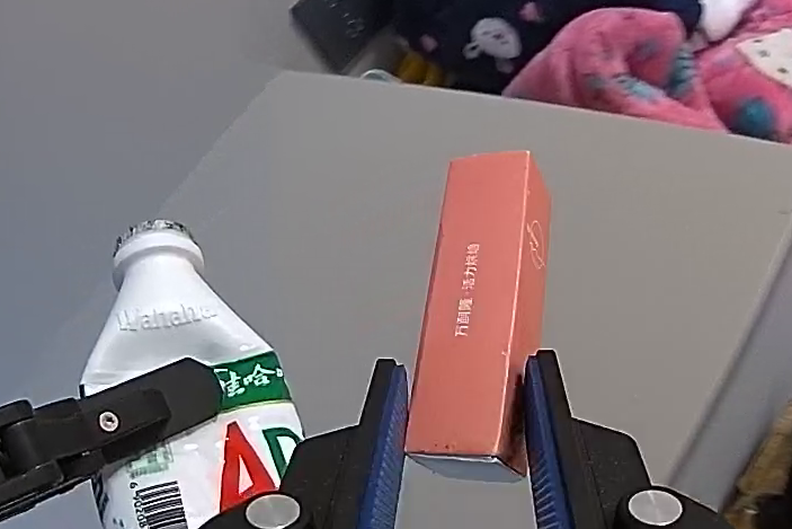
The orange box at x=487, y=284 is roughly 0.022 m across.
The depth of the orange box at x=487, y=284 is 0.130 m.
